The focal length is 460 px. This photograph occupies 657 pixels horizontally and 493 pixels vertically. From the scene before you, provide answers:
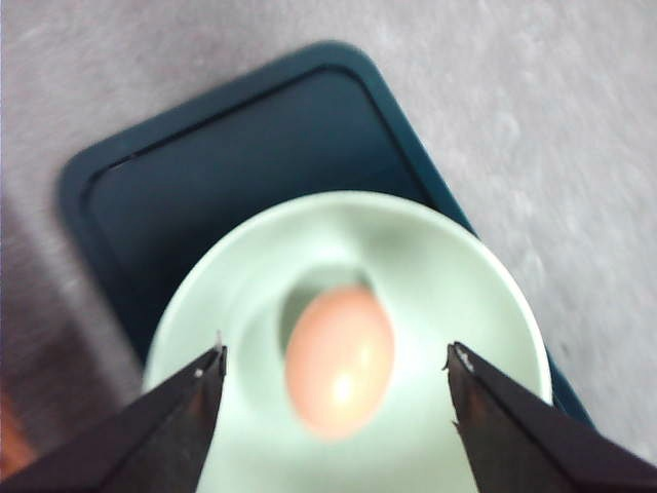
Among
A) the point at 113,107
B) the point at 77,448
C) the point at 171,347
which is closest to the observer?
the point at 77,448

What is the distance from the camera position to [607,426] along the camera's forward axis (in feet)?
0.74

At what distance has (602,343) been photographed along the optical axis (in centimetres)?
23.2

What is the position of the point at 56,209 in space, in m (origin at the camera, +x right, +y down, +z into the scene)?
(-0.131, -0.017, 0.215)

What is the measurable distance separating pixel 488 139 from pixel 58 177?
212mm

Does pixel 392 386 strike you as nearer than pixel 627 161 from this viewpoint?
Yes

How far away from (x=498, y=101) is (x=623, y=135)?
70 millimetres

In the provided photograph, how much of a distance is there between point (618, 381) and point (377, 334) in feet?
0.42

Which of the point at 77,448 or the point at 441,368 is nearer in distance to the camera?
the point at 77,448

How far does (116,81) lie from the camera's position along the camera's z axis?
0.754ft

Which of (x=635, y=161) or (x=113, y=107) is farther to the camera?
(x=635, y=161)

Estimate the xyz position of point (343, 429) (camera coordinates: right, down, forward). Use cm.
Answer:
(0.1, 7.6, 19.4)

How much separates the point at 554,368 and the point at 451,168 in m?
0.11

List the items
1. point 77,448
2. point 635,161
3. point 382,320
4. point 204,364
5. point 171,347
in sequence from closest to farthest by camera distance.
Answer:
point 77,448 → point 204,364 → point 171,347 → point 382,320 → point 635,161

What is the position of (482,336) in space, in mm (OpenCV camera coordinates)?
(57, 37, 188)

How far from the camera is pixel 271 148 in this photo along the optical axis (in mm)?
229

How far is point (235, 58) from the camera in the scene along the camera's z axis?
0.24 m

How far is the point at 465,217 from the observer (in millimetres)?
230

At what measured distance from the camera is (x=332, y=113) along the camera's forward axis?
234 millimetres

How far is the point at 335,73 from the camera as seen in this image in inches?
9.29

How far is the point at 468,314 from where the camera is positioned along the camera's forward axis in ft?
0.63

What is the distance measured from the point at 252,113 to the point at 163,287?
0.09 metres

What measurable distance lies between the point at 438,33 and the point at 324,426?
20.4 cm
